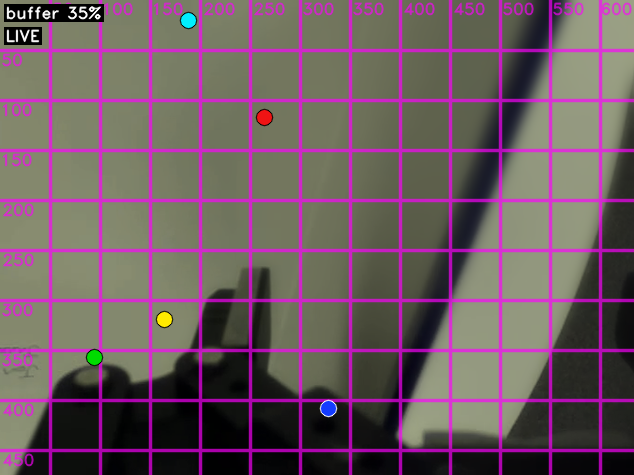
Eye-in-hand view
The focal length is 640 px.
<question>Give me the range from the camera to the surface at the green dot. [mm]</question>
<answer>290 millimetres</answer>
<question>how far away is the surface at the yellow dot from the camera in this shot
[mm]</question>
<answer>289 millimetres</answer>
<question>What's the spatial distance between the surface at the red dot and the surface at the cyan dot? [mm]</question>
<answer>47 millimetres</answer>
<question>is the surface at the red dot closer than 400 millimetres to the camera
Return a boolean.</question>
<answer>true</answer>
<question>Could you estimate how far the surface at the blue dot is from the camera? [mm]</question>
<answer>94 millimetres</answer>
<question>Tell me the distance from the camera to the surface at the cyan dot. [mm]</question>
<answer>222 millimetres</answer>
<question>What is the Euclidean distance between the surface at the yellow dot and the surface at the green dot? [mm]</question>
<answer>36 millimetres</answer>
